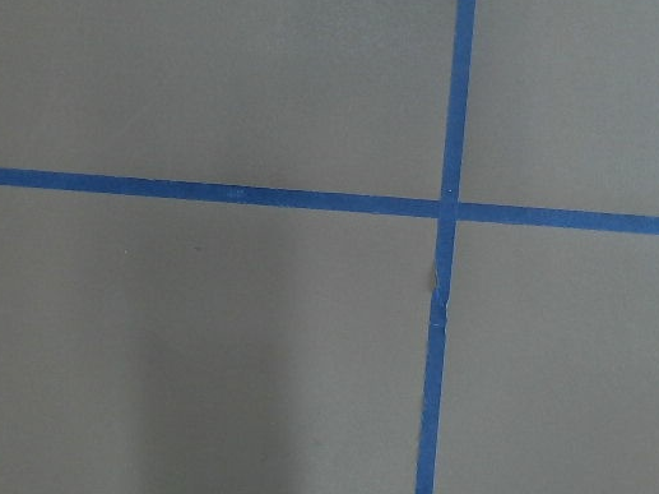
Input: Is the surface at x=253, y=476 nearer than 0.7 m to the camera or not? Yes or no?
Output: yes
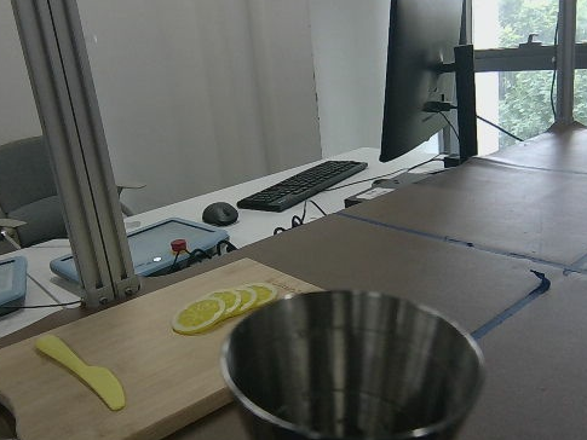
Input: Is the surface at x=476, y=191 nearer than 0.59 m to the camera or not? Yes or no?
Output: no
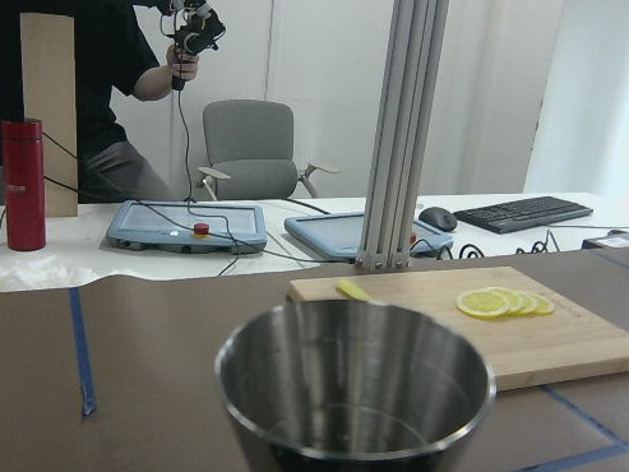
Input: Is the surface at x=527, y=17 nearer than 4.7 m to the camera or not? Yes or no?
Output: yes
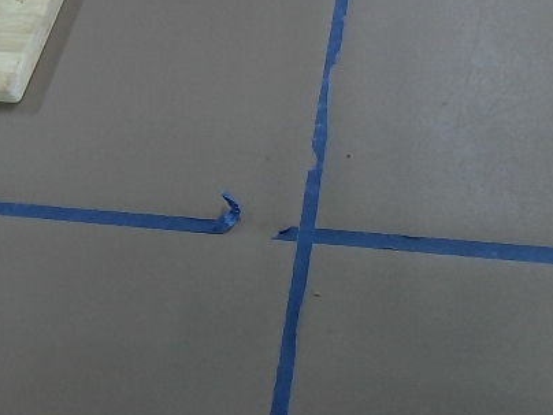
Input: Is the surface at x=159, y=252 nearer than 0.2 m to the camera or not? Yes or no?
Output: no
